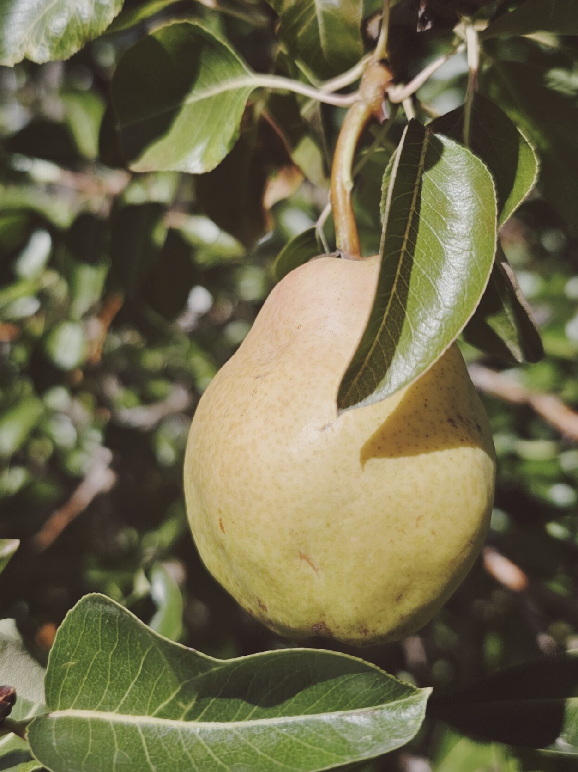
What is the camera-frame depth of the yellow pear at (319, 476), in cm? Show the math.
Opposite edges: (339, 256), (339, 639)
Physical span across the line of sight: about 7.8 cm
Span in pixels = 639 - 256 = 383 px
Focal length: about 1190 px
Depth = focal length * physical span / span in pixels = 1190 * 7.8 / 383 = 24.2 cm
